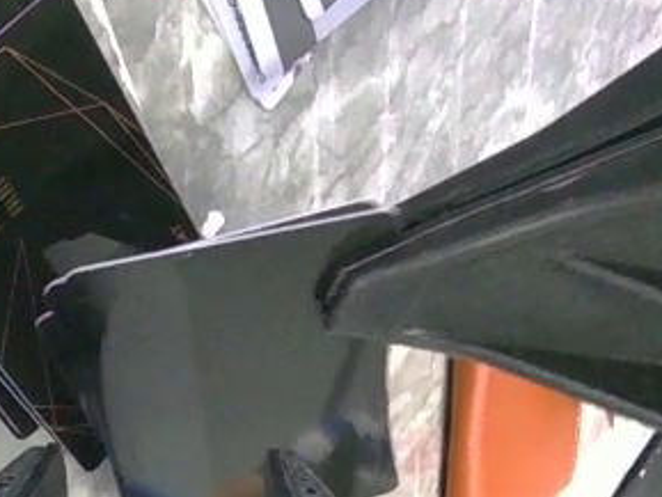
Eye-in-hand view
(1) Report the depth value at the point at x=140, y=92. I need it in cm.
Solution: 20.4
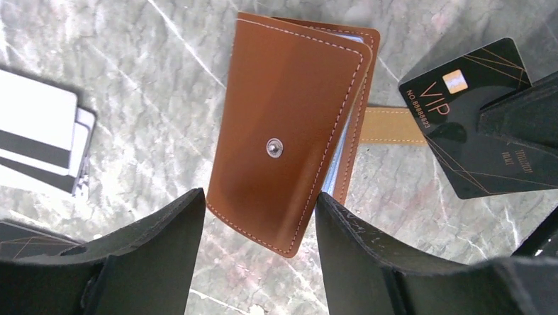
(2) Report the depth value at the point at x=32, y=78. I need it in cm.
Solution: 17.5
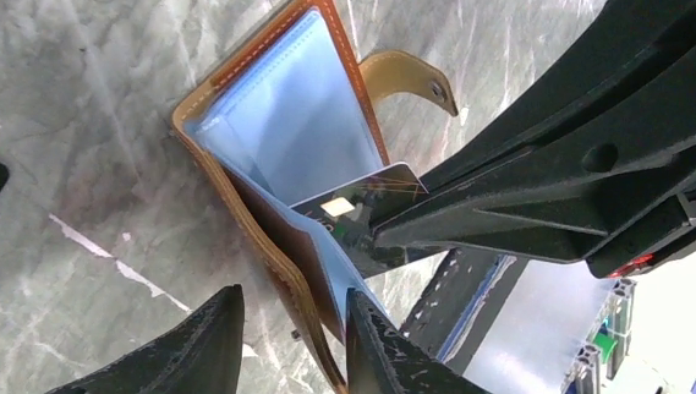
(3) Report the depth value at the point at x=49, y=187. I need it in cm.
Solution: 14.2
